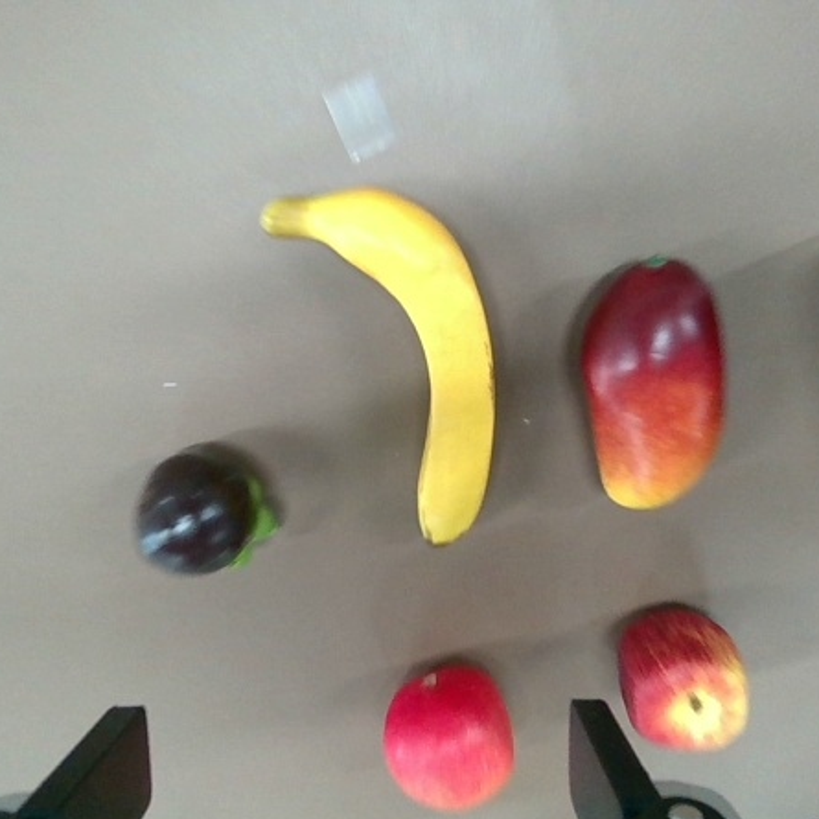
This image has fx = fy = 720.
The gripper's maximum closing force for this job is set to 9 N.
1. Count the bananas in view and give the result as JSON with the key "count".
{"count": 1}
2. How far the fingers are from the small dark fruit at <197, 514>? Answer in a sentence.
Measured from the fingertips, the small dark fruit at <197, 514> is 20.7 centimeters away.
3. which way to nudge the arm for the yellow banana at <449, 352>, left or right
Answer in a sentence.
The yellow banana at <449, 352> is positioned to the gripper's right.
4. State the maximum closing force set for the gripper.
The maximum closing force is set to 9 N.
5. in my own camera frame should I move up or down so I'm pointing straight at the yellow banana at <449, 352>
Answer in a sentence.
For the fingers to point right at the yellow banana at <449, 352>, the wrist-cam view says move up.
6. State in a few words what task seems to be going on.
Picking up fruit with a gripper.
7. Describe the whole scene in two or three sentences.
Several pieces of fruit, possibly artificial, are spread out on a plain grey-brown surface: a yellow banana, a red and yellow mango, two red apples and a dark round fruit with green leaves at its stem. A small piece of clear tape or film lies near the top. The dark tips of a gripper show at the bottom edge.
